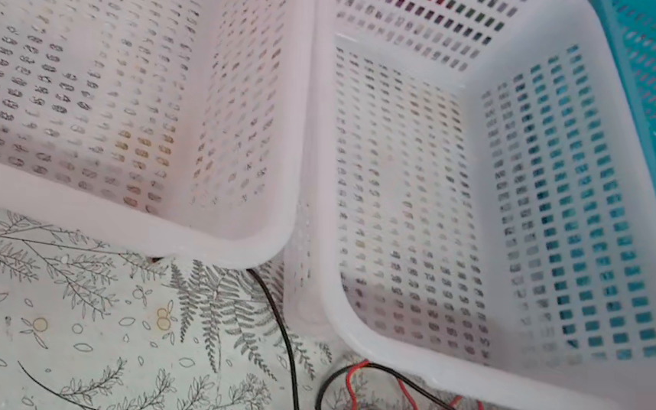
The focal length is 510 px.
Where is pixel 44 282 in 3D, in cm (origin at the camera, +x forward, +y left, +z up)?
(27.5, 16.8, -4.4)

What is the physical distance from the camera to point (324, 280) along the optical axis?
0.856 feet

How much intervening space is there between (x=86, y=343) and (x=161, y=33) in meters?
0.237

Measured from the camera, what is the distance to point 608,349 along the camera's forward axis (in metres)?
0.421

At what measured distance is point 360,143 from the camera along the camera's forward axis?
1.544 feet

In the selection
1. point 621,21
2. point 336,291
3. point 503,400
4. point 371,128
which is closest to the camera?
point 336,291

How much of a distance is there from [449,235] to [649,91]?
342 millimetres

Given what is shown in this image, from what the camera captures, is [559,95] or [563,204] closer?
[563,204]

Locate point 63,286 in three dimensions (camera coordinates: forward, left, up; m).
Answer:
(0.282, 0.158, -0.047)

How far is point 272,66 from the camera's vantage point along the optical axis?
1.060 feet

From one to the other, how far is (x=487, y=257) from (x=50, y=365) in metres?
0.366

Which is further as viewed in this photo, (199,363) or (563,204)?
(563,204)

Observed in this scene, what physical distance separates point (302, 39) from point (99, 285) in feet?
0.611

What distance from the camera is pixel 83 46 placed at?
13.72 inches

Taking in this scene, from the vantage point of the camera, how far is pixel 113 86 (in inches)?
13.77

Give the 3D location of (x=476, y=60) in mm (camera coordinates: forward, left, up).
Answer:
(563, -126, 125)

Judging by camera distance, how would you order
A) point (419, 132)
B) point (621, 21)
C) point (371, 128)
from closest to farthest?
point (371, 128), point (419, 132), point (621, 21)

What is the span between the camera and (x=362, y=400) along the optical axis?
0.376m

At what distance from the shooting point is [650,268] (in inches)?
16.80

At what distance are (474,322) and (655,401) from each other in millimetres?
109

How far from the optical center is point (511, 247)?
49.4cm

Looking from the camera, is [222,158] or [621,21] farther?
[621,21]

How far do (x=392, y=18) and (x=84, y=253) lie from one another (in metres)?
0.349
